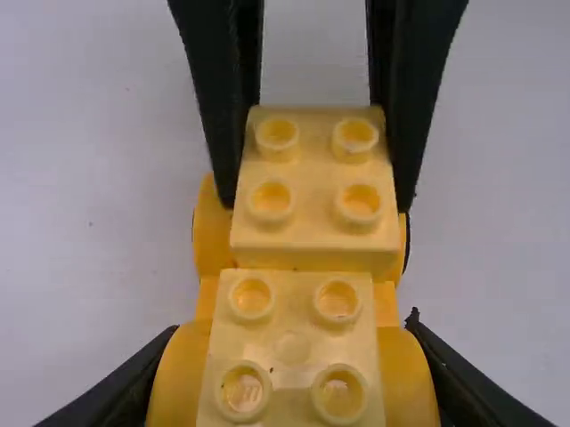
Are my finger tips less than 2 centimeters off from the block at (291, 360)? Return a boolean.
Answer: False
